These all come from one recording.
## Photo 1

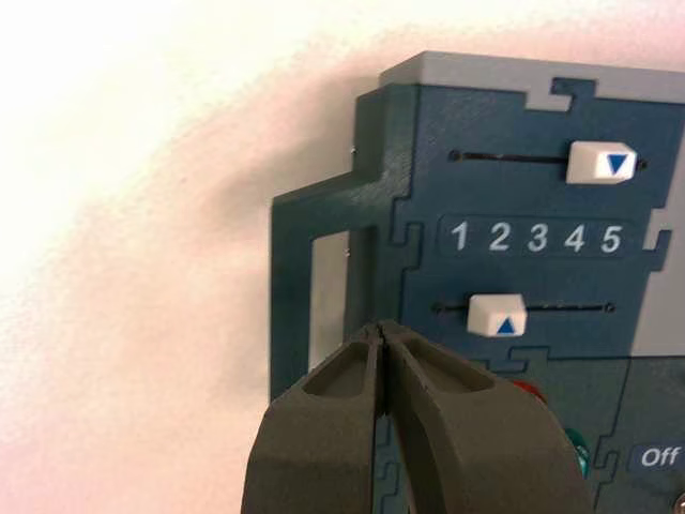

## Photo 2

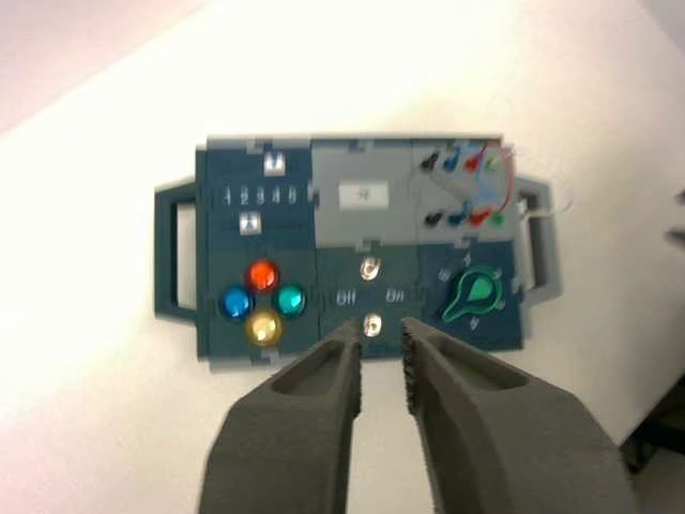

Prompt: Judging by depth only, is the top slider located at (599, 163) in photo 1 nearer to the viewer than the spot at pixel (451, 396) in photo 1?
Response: no

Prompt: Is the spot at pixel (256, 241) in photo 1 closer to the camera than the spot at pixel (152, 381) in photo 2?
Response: yes

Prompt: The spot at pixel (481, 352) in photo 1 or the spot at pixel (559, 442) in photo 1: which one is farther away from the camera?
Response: the spot at pixel (481, 352) in photo 1

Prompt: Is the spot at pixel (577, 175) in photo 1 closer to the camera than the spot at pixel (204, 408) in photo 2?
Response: yes

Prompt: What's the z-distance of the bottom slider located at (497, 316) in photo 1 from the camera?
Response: 6.3 inches

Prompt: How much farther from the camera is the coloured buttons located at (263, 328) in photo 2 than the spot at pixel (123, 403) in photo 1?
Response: 6.0 inches

